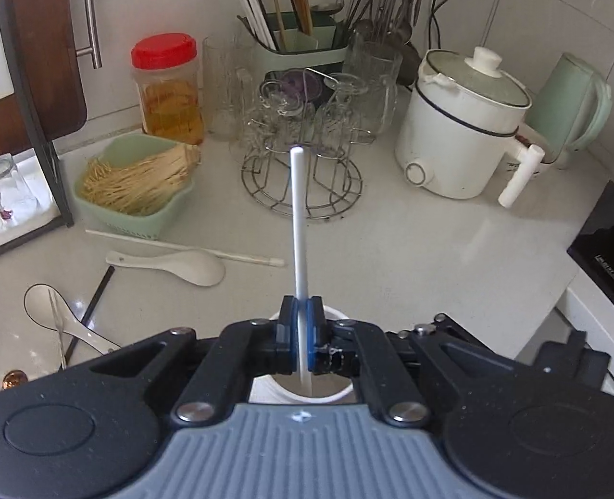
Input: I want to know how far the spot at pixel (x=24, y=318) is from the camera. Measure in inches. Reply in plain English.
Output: About 12.3 in from the camera.
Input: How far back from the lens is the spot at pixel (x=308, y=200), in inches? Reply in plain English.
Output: Maybe 19.2 in.
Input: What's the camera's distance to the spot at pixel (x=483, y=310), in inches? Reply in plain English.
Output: I'd estimate 16.3 in.
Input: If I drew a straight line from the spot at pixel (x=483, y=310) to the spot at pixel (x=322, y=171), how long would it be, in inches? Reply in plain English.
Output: It comes to 11.9 in.
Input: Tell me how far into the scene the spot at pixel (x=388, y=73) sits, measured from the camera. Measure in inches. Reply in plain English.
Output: 19.4 in.
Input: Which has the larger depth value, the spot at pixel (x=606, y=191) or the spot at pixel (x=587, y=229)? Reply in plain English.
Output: The spot at pixel (x=606, y=191) is the more distant one.
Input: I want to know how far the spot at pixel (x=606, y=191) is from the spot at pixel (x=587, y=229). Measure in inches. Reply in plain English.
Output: Around 10.3 in, point to point.
